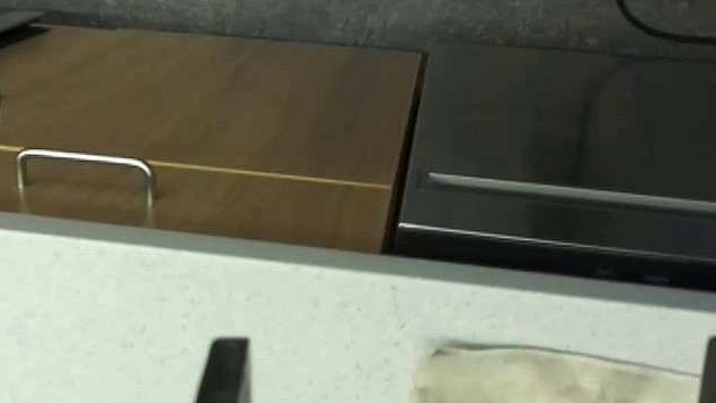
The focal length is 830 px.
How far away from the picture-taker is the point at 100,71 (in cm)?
98.4

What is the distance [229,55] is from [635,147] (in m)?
0.560

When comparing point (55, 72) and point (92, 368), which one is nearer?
point (92, 368)

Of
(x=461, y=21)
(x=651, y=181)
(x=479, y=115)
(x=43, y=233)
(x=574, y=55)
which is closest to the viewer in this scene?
(x=43, y=233)

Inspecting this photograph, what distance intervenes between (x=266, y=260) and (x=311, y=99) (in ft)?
1.436

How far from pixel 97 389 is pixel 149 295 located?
8.7cm

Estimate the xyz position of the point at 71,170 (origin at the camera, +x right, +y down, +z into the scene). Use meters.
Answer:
(-0.230, -0.025, 0.659)

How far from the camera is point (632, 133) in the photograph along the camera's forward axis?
2.584 feet

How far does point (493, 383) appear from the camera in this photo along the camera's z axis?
1.656ft

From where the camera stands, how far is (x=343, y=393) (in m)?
0.522

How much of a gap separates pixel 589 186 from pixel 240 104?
396 millimetres

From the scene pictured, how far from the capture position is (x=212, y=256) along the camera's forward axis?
1.644 ft

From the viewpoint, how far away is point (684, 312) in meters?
0.474

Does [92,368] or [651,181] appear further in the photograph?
[651,181]

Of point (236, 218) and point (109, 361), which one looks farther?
point (236, 218)

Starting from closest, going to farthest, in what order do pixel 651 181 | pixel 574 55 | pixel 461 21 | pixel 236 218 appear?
pixel 236 218, pixel 651 181, pixel 574 55, pixel 461 21

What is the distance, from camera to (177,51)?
111.4 cm

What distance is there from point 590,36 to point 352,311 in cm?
90.9

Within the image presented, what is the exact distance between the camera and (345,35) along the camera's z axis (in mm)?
1325

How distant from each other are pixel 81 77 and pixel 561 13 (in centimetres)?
70.8

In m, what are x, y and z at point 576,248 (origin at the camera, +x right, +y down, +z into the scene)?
(0.135, 0.030, 0.527)

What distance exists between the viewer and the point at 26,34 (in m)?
1.157

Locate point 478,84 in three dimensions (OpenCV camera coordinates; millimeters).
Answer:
(133, -129, 949)
